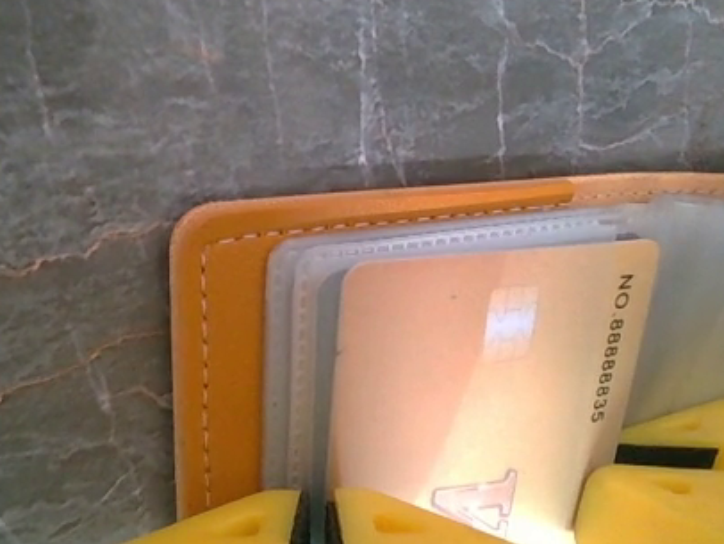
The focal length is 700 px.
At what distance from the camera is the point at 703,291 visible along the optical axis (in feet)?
0.393

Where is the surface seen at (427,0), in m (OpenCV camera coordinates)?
(0.008, -0.033, 0.085)

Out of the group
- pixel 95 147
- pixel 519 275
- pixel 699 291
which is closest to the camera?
pixel 95 147

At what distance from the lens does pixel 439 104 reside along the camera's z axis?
0.091m

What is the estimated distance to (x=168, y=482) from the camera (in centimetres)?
9.0

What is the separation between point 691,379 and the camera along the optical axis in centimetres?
12.8

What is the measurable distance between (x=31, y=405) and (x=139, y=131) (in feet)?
0.111

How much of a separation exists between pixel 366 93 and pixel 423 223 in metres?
0.018

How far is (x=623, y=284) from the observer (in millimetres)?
105

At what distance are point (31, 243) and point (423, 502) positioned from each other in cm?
6.4

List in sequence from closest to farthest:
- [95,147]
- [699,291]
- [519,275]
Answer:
[95,147] < [519,275] < [699,291]

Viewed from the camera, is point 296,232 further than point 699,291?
No

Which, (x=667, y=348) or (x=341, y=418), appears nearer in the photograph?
(x=341, y=418)

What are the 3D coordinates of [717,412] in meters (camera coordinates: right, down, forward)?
(0.062, 0.025, 0.129)

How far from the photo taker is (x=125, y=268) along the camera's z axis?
0.078m

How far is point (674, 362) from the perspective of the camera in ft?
0.407

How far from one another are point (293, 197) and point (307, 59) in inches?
0.63

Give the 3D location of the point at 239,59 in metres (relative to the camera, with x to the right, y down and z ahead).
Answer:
(-0.013, -0.023, 0.076)

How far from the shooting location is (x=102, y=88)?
0.229 ft

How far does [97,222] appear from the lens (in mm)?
74

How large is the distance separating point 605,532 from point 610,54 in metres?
0.072

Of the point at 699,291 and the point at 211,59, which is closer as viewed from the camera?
the point at 211,59

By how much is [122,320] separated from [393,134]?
1.59 inches
